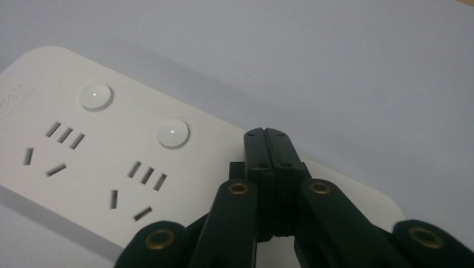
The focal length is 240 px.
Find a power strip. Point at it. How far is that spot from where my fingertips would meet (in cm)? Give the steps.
Where the fingertips would meet: at (255, 152), depth ≈ 11.2 cm
Power strip: at (117, 155), depth ≈ 10.6 cm
Ahead = object depth - fingertip depth = 10.6 - 11.2 = -0.6 cm
Right of the fingertips ≈ -6.1 cm
Down from the fingertips ≈ 0.1 cm
Total distance = √(ahead² + right² + down²) = √((-0.6)² + (-6.1)² + 0.1²) = 6.1 cm
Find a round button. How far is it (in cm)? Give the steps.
Position in the image: (96, 97)
Edge pixels: (79, 97), (112, 97)
Size in pixels = 112 - 79 = 33 px
Real size ≈ 1.5 cm
Depth = focal length · real size / size in pixels = 240 · 1.5 / 33 = 10.9 cm
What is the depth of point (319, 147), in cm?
15.1
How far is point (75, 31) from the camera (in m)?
0.163
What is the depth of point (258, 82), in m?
0.163
